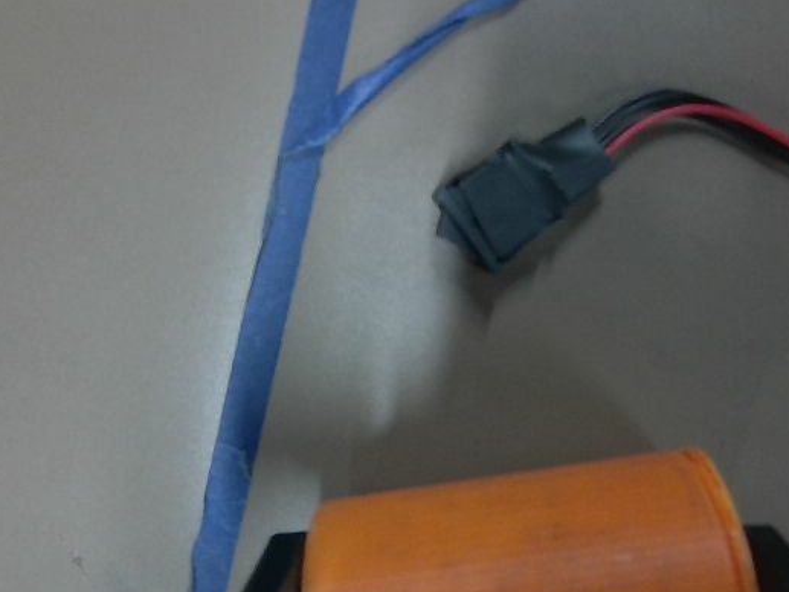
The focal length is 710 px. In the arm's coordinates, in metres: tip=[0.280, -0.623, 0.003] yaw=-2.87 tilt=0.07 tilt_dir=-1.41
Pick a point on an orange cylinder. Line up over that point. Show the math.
Orange cylinder: pixel (615, 556)
Where the gripper would land: (517, 546)
Error right in the picture ≈ 0.015 m
Error up in the picture ≈ 0.012 m
Picture right, in the arm's axes = (cos(yaw), sin(yaw)) = (cos(-2.87), sin(-2.87)) = (-0.963, -0.268)
Picture up, in the arm's axes = (-sin(yaw), cos(yaw)) = (0.268, -0.963)
Move = error right · picture right + error up · picture up = 0.015 · (-0.963, -0.268) + 0.012 · (0.268, -0.963) = (-0.011, -0.016) m
Target = tip + move = (0.280, -0.623) + (-0.011, -0.016) = (0.269, -0.639) m
Length of the move = √((-0.011)² + (-0.016)²) = 0.019 m
Lined up before moving (within 0.02 m)? 0.019 < 0.02, so yes
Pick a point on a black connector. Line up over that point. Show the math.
Black connector: pixel (499, 205)
Where the gripper would land: (517, 546)
Error right in the picture ≈ -0.003 m
Error up in the picture ≈ 0.076 m
Picture right, in the arm's axes = (cos(yaw), sin(yaw)) = (cos(-2.87), sin(-2.87)) = (-0.963, -0.268)
Picture up, in the arm's axes = (-sin(yaw), cos(yaw)) = (0.268, -0.963)
Move = error right · picture right + error up · picture up = -0.003 · (-0.963, -0.268) + 0.076 · (0.268, -0.963) = (0.023, -0.072) m
Target = tip + move = (0.280, -0.623) + (0.023, -0.072) = (0.303, -0.695) m
Length of the move = √(0.023² + (-0.072)²) = 0.076 m
Lined up before moving (within 0.02 m)? 0.076 ≥ 0.02, so no
